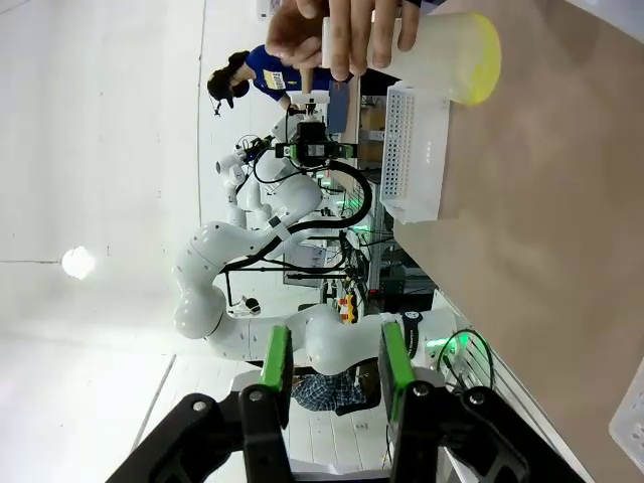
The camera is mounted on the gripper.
the spot at pixel <325, 438> vs the spot at pixel <529, 390> nearer:
spot at pixel <529, 390>
the spot at pixel <381, 282> depth value (metres):
2.07
deeper of the spot at pixel <19, 271> and the spot at pixel <396, 403>:
spot at pixel <19, 271>
Euclidean the spot at pixel <529, 390>–the spot at pixel <325, 438> (metres):
2.95
distance between the spot at pixel <19, 271> and the spot at pixel <396, 403> (metres):
6.41
depth at the spot at pixel <157, 81> (metres):
4.02
the spot at pixel <140, 384> camera depth (metres):
3.31
